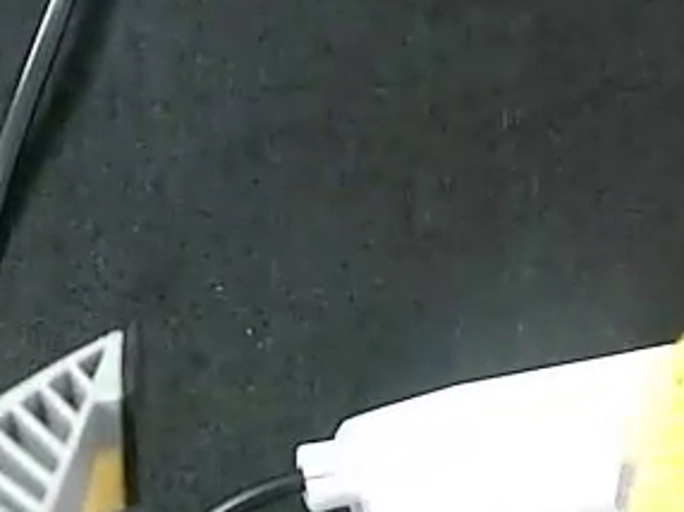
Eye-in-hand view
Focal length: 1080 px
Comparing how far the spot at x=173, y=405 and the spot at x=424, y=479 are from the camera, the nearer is the spot at x=424, y=479.
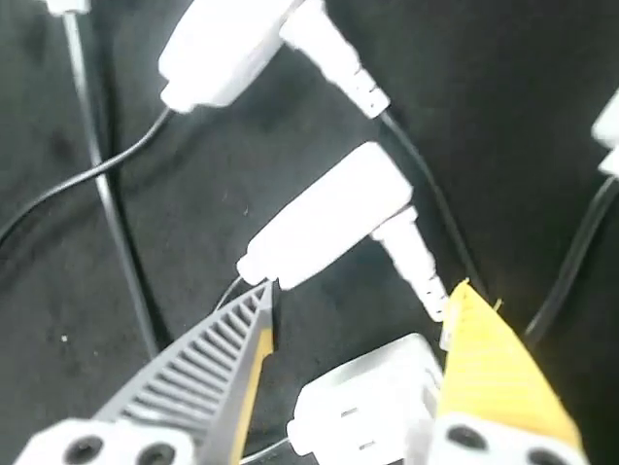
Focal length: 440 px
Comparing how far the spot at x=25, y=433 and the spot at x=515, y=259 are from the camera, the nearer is the spot at x=515, y=259.
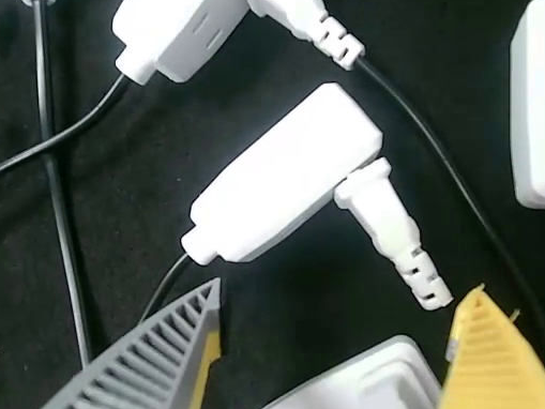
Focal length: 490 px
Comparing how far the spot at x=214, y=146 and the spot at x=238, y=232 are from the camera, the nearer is the spot at x=238, y=232.
